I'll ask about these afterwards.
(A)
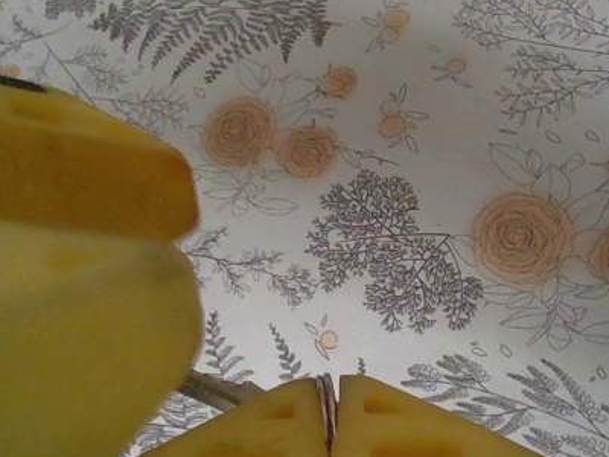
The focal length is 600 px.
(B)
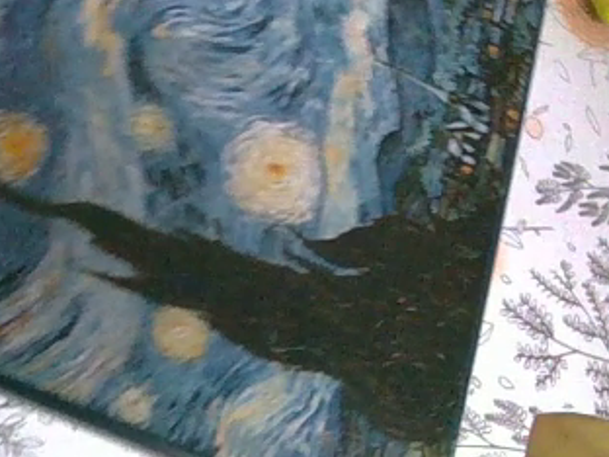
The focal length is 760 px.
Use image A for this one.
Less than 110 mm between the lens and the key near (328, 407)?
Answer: yes
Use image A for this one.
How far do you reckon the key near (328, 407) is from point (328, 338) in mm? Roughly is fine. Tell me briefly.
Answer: It comes to 178 mm.
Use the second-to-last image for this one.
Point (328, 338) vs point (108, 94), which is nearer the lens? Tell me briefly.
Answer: Going with point (328, 338).
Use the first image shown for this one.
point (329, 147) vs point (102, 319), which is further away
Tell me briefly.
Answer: That would be point (329, 147).
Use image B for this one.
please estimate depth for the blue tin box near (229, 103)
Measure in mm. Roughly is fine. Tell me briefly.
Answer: The depth is 160 mm.
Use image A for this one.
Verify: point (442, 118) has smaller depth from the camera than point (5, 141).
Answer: no
